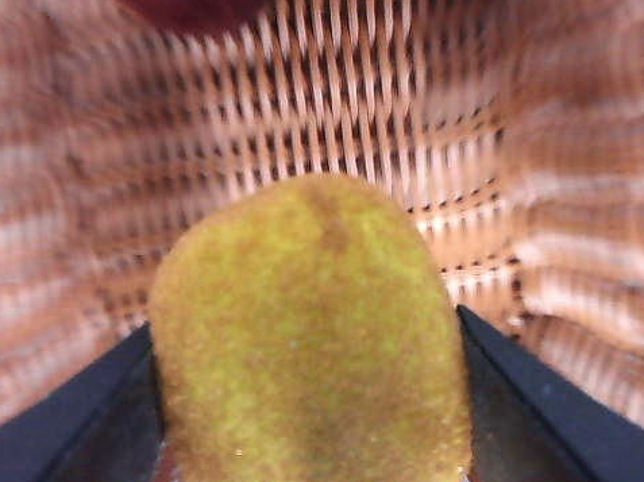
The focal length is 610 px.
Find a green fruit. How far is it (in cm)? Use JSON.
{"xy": [304, 327], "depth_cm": 8.9}
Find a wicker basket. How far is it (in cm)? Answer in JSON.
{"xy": [527, 83], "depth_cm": 17.0}
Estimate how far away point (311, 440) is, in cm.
8.9
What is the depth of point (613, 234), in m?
0.148
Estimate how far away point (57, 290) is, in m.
0.180
